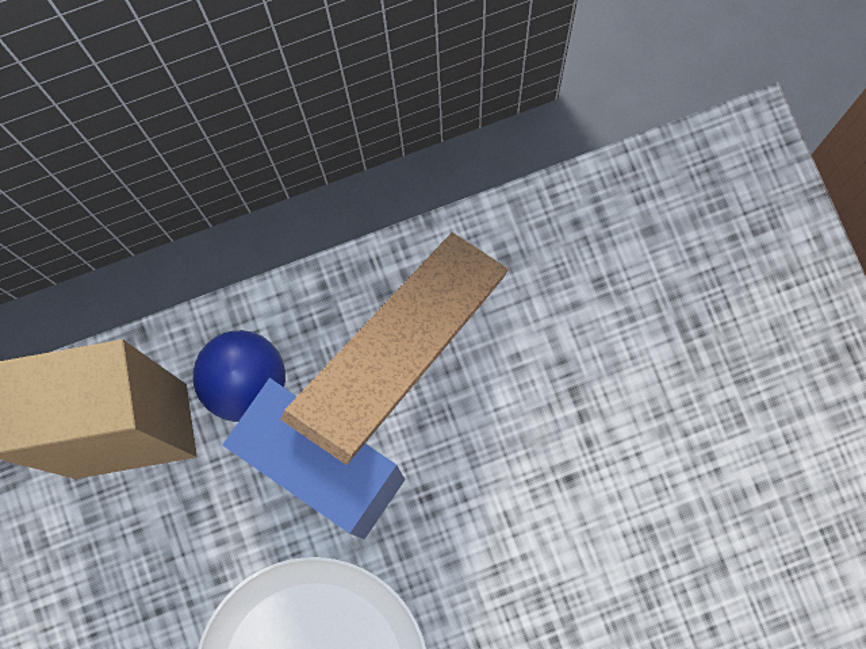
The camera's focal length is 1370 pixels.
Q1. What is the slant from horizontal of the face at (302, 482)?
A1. approximately 0°

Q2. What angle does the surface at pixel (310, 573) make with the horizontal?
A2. approximately 33°

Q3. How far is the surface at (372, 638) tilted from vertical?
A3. approximately 90°

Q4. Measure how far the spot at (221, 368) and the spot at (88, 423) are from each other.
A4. approximately 125 millimetres

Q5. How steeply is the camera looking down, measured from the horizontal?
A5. approximately 79°

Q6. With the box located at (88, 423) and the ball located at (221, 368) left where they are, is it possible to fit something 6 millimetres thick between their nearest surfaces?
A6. yes

